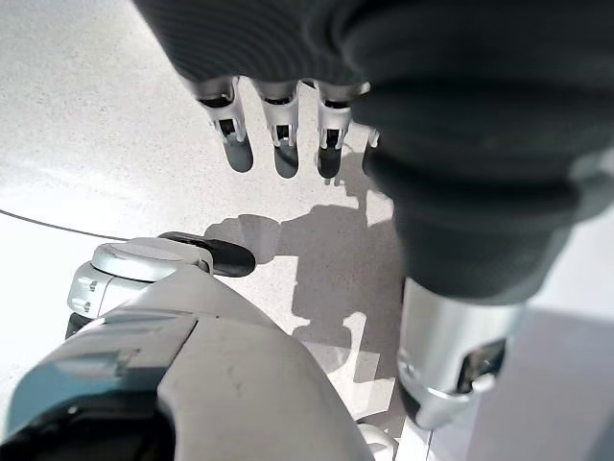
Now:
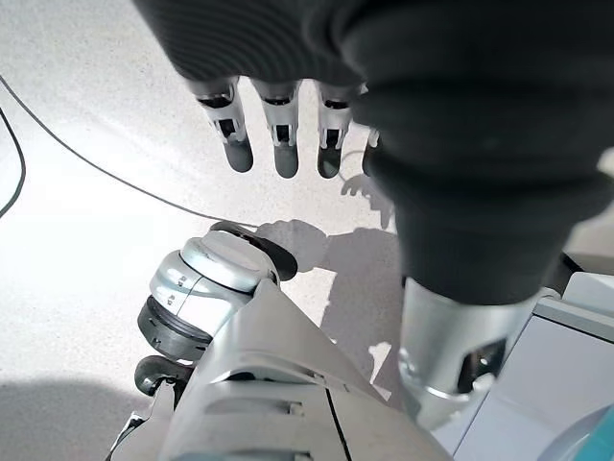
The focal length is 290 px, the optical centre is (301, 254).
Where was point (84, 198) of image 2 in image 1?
[13, 245]
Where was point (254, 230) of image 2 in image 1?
[203, 233]
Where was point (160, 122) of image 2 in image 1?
[72, 149]
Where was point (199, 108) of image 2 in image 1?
[108, 125]
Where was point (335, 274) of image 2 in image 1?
[294, 257]
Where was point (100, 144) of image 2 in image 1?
[14, 186]
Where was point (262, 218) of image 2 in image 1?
[206, 220]
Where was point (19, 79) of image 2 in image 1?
out of view
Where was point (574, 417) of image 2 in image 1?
[530, 323]
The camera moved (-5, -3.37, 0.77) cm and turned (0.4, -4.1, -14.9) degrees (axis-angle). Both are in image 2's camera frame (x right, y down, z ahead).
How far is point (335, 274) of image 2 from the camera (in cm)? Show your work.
Match in image 1: (294, 257)
Lens distortion: small
Without the rotation = (294, 257) rotated by (-0.4, 4.1, 14.9) degrees = (314, 260)
Disparity in x = 314 − 335 = -21 px
Pixels from centre = 314 − 301 = 13 px
Depth = (focal length × move right − pixels from centre × move ahead) ÷ disparity = (290 × (-5) − 13 × 0.77) ÷ (-21) = (-1450 − 10.01) ÷ (-21) = -1460.01 ÷ (-21) = 69.5 cm
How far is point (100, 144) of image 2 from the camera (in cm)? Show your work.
Match in image 1: (14, 186)
Lens distortion: small
Without the rotation = (14, 186) rotated by (-0.4, 4.1, 14.9) degrees = (77, 128)
Disparity in x = 77 − 100 = -23 px
Pixels from centre = 77 − 301 = -224 px
Depth = (focal length × move right − pixels from centre × move ahead) ÷ disparity = (290 × (-5) − (-224) × 0.77) ÷ (-23) = (-1450 − (-172.48)) ÷ (-23) = -1277.52 ÷ (-23) = 55.5 cm
